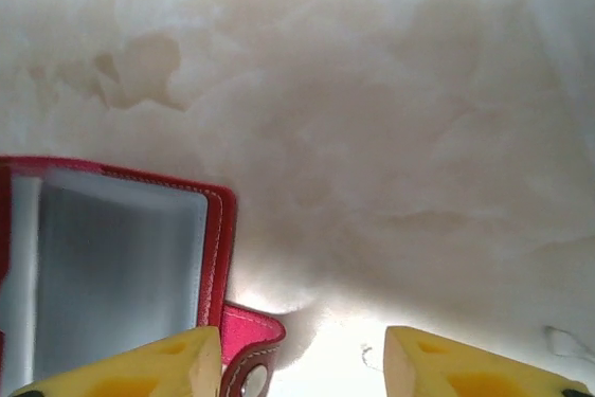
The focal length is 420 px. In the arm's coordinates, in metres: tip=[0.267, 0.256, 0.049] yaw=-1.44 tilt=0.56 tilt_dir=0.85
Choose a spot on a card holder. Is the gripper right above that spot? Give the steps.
Card holder: at (116, 253)
Spot straight below the gripper: (349, 298)
Gap right in the image: about -0.083 m
Gap up in the image: about 0.010 m
Image right, in the arm's axes = (cos(yaw), sin(yaw)) = (cos(-1.44), sin(-1.44)) = (0.130, -0.991)
Image up, in the arm's axes = (-sin(yaw), cos(yaw)) = (0.991, 0.130)
Move = gap right * image right + gap up * image up = -0.083 * (0.130, -0.991) + 0.010 * (0.991, 0.130) = (-0.001, 0.084) m
Target = tip + move = (0.267, 0.256) + (-0.001, 0.084) = (0.266, 0.340) m
Length of the move = sqrt((-0.001)^2 + 0.084^2) = 0.084 m
Lined up (within 0.02 m)? 0.084 >= 0.02, so no
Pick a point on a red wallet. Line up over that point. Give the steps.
Red wallet: at (249, 354)
Spot straight below the gripper: (349, 298)
Gap right in the image: about -0.019 m
Gap up in the image: about -0.010 m
Image right, in the arm's axes = (cos(yaw), sin(yaw)) = (cos(-1.44), sin(-1.44)) = (0.130, -0.991)
Image up, in the arm's axes = (-sin(yaw), cos(yaw)) = (0.991, 0.130)
Move = gap right * image right + gap up * image up = -0.019 * (0.130, -0.991) + (-0.010) * (0.991, 0.130) = (-0.012, 0.018) m
Target = tip + move = (0.267, 0.256) + (-0.012, 0.018) = (0.255, 0.274) m
Length of the move = sqrt((-0.012)^2 + 0.018^2) = 0.022 m
Lined up already (within 0.02 m)? 0.022 >= 0.02, so no
